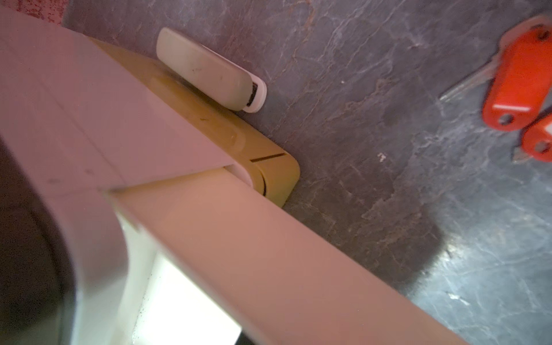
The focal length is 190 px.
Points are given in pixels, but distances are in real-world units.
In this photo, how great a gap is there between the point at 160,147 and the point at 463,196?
177 mm

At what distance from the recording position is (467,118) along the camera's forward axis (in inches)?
4.65

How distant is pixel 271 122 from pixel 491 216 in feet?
0.531

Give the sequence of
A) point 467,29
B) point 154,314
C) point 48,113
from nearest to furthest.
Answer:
point 48,113 → point 467,29 → point 154,314

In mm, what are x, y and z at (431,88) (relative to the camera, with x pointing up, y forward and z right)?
(48, 124, 102)

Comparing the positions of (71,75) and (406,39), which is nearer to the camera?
(71,75)

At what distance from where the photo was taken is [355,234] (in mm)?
156

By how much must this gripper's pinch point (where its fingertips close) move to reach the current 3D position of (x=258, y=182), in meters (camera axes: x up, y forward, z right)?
(0.044, 0.011, -0.008)

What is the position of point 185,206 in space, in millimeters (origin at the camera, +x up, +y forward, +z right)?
(-12, 64, -29)

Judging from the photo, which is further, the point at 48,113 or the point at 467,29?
the point at 467,29

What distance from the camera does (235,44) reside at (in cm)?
18.0

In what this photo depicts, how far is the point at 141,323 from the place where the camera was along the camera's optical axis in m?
0.161

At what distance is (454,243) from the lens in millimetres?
129

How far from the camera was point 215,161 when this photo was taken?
0.095 metres

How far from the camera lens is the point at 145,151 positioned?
0.073 meters

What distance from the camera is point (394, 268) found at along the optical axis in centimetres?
14.8

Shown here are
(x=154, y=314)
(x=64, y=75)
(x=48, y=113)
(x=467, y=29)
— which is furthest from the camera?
(x=154, y=314)

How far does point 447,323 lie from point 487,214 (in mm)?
79

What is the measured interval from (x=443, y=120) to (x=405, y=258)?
94 mm

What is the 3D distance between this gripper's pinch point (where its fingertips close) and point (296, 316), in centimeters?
4.8

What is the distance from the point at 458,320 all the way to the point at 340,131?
14.8 cm

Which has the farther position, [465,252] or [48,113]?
[465,252]

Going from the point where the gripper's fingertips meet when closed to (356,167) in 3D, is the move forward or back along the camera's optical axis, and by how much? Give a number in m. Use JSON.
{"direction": "forward", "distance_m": 0.054}

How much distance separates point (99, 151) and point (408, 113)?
166 millimetres

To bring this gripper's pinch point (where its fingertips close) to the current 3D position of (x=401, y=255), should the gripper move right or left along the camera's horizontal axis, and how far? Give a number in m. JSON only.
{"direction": "right", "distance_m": 0.096}

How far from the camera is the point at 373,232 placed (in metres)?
0.150

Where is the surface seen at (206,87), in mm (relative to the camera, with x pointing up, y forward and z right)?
(58, 150, -51)
